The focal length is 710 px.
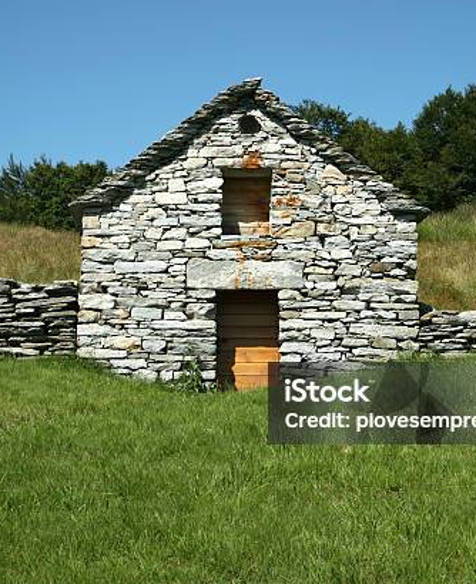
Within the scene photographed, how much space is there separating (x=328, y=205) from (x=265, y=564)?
8.80 meters

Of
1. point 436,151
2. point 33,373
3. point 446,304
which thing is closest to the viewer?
point 33,373

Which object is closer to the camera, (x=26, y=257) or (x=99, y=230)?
(x=99, y=230)

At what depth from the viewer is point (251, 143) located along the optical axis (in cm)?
1282

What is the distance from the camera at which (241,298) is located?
13.0m

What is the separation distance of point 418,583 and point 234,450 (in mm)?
2844

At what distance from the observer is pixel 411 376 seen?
8.74 m

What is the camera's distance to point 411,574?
4.35 metres

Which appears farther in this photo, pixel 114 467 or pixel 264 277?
pixel 264 277

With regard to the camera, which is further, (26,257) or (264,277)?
(26,257)

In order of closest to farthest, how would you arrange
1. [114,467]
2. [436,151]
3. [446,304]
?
[114,467], [446,304], [436,151]

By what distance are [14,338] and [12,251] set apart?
927 cm

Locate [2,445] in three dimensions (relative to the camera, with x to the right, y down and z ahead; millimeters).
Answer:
(-2354, 1526, 7323)

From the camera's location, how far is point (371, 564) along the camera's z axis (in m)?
4.47

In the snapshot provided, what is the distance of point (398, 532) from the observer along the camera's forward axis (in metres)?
4.95

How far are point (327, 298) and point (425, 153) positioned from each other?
36.5 metres

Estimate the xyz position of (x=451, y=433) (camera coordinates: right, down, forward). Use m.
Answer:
(2.15, 1.43, 7.16)

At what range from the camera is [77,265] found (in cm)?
2012

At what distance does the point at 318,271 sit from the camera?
40.9 ft

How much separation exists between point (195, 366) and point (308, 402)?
4.08 meters

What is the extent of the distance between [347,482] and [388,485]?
0.34 m

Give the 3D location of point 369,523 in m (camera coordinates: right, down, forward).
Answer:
(0.94, 1.64, 5.10)

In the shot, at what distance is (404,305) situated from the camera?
40.7 feet
